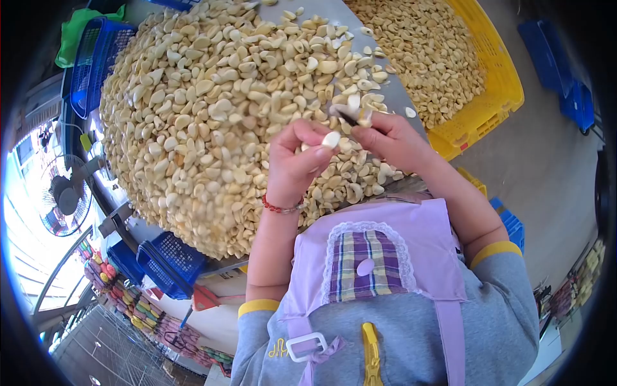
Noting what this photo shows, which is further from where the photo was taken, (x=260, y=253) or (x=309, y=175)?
(x=260, y=253)

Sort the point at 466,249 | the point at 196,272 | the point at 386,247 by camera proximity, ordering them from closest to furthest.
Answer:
1. the point at 386,247
2. the point at 466,249
3. the point at 196,272

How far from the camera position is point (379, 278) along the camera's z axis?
0.525ft

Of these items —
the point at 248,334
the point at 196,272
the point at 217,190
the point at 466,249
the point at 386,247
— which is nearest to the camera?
the point at 386,247

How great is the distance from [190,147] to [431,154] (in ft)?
1.24

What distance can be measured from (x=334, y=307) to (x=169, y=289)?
2.753 ft

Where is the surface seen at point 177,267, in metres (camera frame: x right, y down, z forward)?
(-0.409, 0.223, 0.482)

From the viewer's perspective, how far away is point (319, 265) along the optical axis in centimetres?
20.3

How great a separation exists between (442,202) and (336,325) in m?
0.20

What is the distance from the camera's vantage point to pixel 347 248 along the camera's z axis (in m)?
0.21

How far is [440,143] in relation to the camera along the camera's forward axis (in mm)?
418

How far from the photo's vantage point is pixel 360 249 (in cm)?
20.6

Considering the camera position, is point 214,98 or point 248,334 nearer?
point 248,334

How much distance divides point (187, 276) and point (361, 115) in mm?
638

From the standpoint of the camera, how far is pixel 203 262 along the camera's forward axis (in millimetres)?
599

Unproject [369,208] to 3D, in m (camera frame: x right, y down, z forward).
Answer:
(0.087, 0.018, 0.274)

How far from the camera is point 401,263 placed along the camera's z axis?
17.3 centimetres

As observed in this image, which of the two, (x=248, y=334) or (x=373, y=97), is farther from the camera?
(x=373, y=97)

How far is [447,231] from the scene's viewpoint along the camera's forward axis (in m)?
0.21

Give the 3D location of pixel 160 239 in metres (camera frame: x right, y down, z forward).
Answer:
(-0.476, 0.141, 0.493)

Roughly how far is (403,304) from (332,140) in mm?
180

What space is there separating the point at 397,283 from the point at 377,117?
18.5cm

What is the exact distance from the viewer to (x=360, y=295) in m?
0.15
